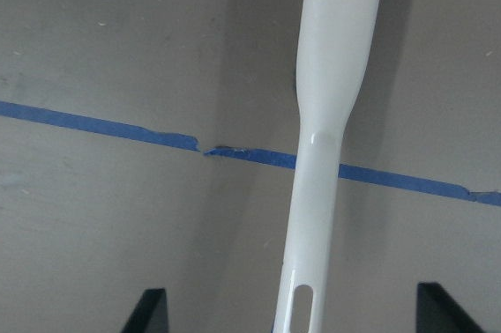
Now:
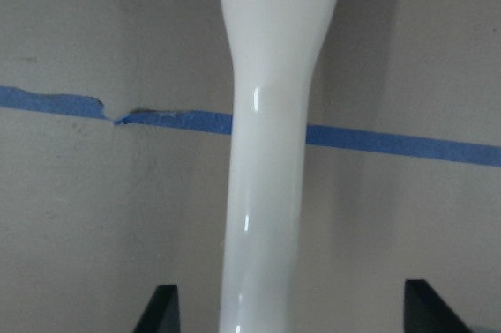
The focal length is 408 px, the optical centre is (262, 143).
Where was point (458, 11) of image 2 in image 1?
[428, 96]
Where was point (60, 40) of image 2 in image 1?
[177, 99]
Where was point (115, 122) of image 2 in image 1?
[204, 154]
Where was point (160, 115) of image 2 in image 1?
[234, 151]
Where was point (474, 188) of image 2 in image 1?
[442, 213]
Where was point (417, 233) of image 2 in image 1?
[403, 245]
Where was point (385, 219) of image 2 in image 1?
[381, 233]
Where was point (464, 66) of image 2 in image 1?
[433, 130]
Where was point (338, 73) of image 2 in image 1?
[352, 130]
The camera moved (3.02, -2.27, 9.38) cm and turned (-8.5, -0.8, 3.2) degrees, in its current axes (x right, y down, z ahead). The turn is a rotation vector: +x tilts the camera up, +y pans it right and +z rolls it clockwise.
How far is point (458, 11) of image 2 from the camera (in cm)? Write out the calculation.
In image 1: (428, 96)
Lens distortion: small
Without the rotation = (428, 96) rotated by (8.5, 0.8, -3.2) degrees = (435, 23)
Parallax in x = 435 - 458 = -23 px
Pixels from centre = 435 - 262 = 173 px
Depth = (focal length × move right - pixels from centre × move ahead) / parallax = (408 × 3.02 - 173 × 9.38) / (-23) = (1232.16 - 1622.74) / (-23) = -390.58 / (-23) = 17.0 cm
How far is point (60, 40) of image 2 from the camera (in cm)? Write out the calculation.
In image 1: (177, 99)
Lens distortion: small
Without the rotation = (177, 99) rotated by (8.5, 0.8, -3.2) degrees = (177, 41)
Parallax in x = 177 - 60 = 117 px
Pixels from centre = 177 - 262 = -85 px
Depth = (focal length × move right - pixels from centre × move ahead) / parallax = (408 × 3.02 - (-85) × 9.38) / 117 = (1232.16 - (-797.3)) / 117 = 2029.46 / 117 = 17.3 cm
